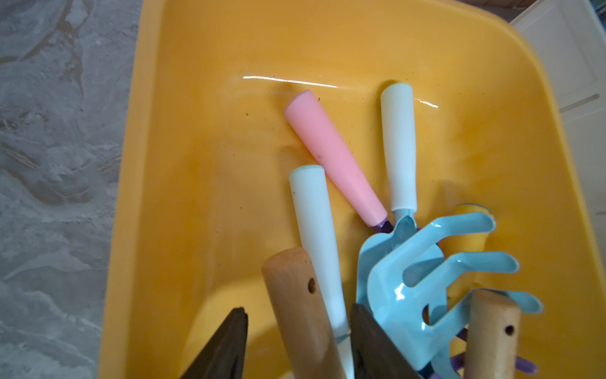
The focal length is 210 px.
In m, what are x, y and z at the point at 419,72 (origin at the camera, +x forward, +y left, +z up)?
(0.158, -0.091, 0.085)

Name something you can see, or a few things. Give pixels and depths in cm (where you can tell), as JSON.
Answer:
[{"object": "light blue hand rake", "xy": [425, 283], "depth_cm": 13.3}, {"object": "wooden handle", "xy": [294, 295]}, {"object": "yellow storage box", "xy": [229, 163], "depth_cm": 14.1}]

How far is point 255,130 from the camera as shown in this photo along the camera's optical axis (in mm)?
149

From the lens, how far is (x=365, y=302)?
0.13 metres

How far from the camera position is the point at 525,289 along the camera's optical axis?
143mm

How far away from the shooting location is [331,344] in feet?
0.27

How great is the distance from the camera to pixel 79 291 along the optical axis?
12.0cm

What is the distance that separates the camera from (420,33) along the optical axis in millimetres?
131

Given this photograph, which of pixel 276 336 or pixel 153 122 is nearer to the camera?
pixel 153 122

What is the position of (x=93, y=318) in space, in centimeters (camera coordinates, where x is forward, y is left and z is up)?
(11.9, 11.5, -6.6)

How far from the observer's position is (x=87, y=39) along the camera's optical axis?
0.14 metres

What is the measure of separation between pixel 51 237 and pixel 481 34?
0.28 meters

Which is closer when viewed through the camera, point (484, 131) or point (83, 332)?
point (83, 332)

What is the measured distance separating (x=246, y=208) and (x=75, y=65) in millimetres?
144

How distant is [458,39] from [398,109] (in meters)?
0.05

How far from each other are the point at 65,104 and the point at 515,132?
11.82 inches

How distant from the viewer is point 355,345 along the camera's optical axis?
3.36 inches

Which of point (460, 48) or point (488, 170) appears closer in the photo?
point (460, 48)
